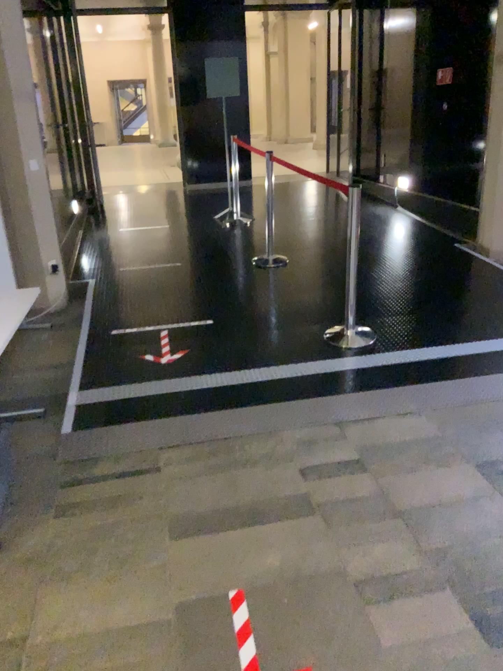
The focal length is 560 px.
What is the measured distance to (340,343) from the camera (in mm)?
3709

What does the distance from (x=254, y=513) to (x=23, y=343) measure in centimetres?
256

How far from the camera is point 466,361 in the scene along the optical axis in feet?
11.4

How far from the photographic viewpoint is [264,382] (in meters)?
3.27

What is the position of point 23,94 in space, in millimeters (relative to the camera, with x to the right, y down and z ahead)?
(-1792, -1846, 4426)

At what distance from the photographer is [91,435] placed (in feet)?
9.41

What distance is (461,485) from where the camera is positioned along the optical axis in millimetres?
2371

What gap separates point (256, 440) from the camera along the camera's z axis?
9.10 ft

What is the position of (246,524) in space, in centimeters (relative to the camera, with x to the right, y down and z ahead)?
(-2, 77, 221)

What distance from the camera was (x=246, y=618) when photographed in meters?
1.78

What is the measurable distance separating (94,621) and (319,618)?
72 centimetres

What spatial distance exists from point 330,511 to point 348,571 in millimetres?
328

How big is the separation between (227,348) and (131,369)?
65 cm

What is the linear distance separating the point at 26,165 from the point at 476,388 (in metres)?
3.72

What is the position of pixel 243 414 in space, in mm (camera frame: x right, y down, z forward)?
(-36, 462, 3012)

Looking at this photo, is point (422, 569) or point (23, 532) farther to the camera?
point (23, 532)

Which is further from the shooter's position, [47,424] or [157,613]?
[47,424]

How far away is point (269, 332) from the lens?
3.91m

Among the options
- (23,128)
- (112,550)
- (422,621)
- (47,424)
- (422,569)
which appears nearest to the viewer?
(422,621)

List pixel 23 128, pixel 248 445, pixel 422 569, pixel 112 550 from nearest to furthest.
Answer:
pixel 422 569 < pixel 112 550 < pixel 248 445 < pixel 23 128

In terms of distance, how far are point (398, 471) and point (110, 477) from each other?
129cm

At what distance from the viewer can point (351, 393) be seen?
319 cm
